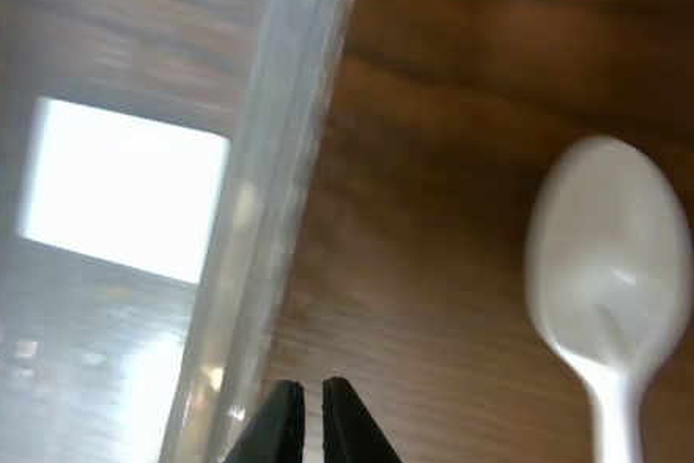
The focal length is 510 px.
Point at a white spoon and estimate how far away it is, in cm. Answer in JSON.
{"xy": [611, 249], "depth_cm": 13.2}
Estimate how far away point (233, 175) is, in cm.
15.5
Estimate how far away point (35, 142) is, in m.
0.164
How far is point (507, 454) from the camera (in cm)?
14.9
